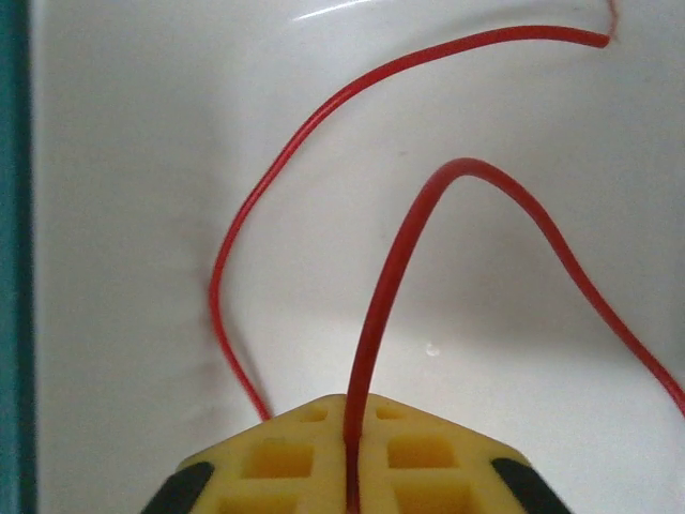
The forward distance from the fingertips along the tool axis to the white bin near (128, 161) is 3.8 cm.
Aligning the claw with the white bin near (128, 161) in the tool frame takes 5.7 cm left and 4.9 cm up.
